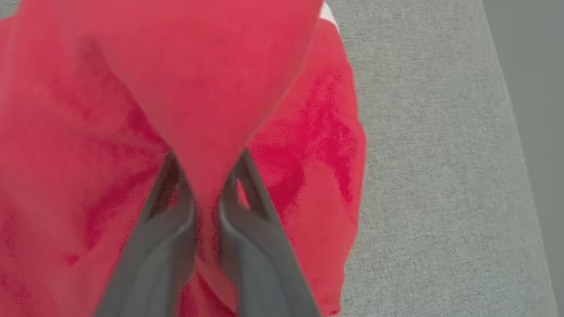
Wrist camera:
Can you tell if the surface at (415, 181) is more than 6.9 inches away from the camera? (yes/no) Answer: yes
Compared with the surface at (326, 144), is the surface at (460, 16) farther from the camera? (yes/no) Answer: yes
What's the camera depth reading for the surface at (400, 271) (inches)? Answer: roughly 11.2 inches
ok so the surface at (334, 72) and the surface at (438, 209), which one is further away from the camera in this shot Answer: the surface at (438, 209)
